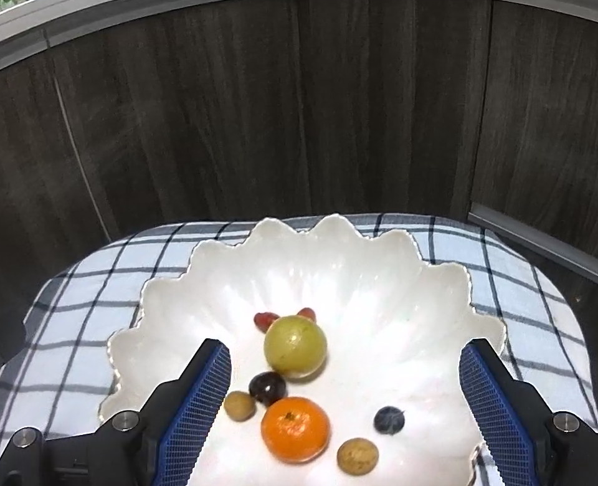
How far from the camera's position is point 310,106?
28.49 inches

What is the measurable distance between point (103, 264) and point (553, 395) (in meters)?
0.493

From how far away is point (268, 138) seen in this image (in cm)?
72.7

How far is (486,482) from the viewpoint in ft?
0.664

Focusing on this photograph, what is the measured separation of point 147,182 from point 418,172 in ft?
1.462

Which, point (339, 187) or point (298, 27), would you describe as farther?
point (339, 187)

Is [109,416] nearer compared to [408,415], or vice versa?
[109,416]

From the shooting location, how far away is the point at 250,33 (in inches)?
23.35

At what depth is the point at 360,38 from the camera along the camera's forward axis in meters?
0.548

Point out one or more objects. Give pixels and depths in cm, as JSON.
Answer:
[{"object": "dark cherry", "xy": [266, 387], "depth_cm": 26.5}, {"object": "blue-checked cloth", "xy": [527, 301], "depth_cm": 31.8}, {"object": "blueberry", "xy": [390, 420], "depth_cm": 24.0}, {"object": "yellow-green fruit", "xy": [294, 346], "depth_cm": 26.9}]

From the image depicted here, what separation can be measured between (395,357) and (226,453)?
0.153 m

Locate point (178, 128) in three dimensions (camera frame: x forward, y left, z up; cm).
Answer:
(59.1, 20.2, 18.6)

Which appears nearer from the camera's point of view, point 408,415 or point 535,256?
point 408,415

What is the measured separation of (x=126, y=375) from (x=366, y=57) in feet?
1.807

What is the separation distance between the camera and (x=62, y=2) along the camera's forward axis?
1.169ft

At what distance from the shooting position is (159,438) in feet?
0.244

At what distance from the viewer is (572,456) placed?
2.15 inches

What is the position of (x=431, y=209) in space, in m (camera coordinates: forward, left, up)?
(0.615, -0.221, 0.056)
